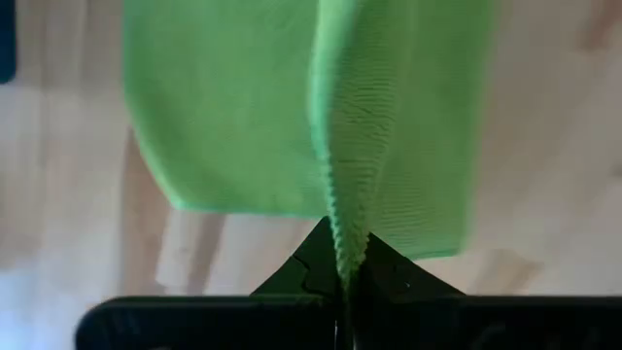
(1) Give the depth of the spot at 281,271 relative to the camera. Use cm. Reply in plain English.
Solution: 6.7 centimetres from the camera.
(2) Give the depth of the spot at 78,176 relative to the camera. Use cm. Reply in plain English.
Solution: 24.4 centimetres from the camera.
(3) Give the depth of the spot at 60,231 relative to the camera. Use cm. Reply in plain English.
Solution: 26.2 centimetres from the camera.
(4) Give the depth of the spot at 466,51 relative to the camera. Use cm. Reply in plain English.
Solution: 17.8 centimetres from the camera.
